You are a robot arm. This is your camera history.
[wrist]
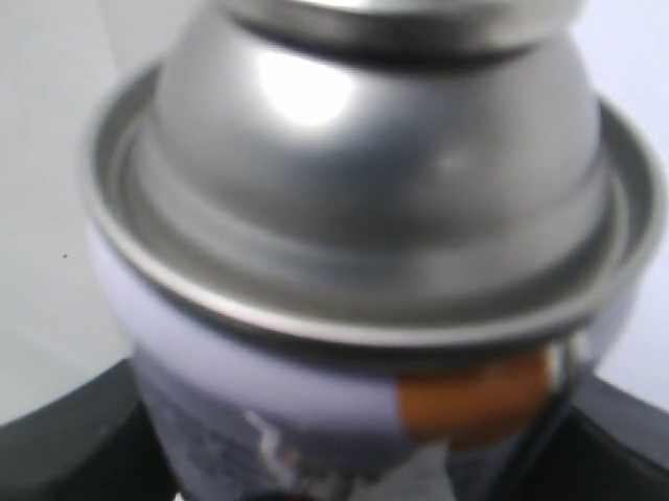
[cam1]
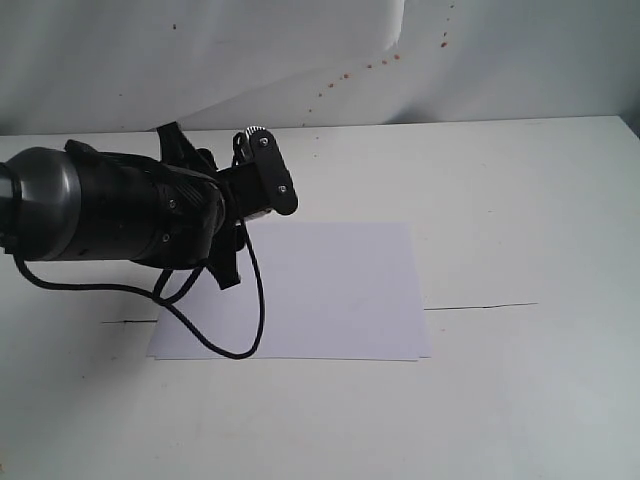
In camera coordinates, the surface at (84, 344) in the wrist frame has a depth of 49 cm.
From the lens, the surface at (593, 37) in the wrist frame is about 17 cm away.
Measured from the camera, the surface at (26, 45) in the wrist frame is 33 cm away.
